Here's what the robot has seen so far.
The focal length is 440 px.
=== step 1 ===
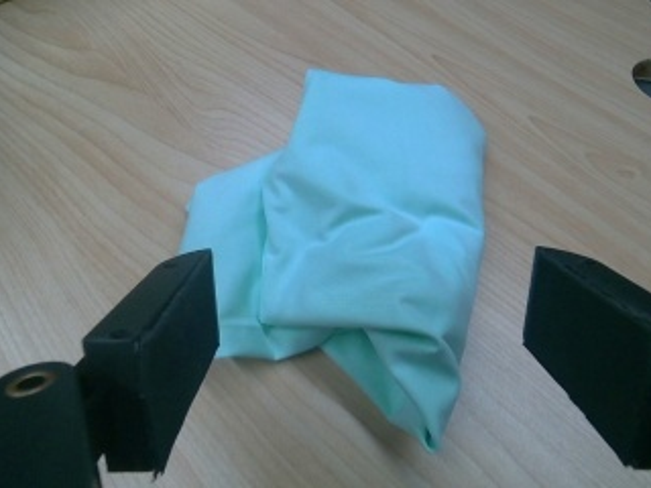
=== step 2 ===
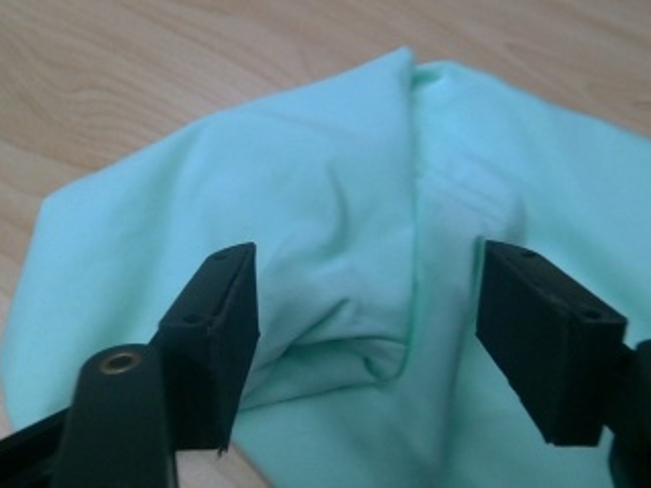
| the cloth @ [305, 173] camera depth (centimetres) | 15.2 |
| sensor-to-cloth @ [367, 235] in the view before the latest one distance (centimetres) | 17.0 |
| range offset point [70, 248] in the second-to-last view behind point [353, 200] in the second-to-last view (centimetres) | 2.8 |
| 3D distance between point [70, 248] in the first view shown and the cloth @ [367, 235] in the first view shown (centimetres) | 14.0 |
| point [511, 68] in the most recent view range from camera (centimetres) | 19.4 |
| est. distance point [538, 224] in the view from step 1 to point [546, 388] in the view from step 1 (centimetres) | 8.5 |
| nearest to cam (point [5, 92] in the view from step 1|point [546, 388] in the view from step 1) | point [546, 388] in the view from step 1 |
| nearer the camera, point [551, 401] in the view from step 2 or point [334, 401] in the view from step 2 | point [551, 401] in the view from step 2 |
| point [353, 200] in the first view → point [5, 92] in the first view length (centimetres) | 22.4 |
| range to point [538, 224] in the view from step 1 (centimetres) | 22.6 |
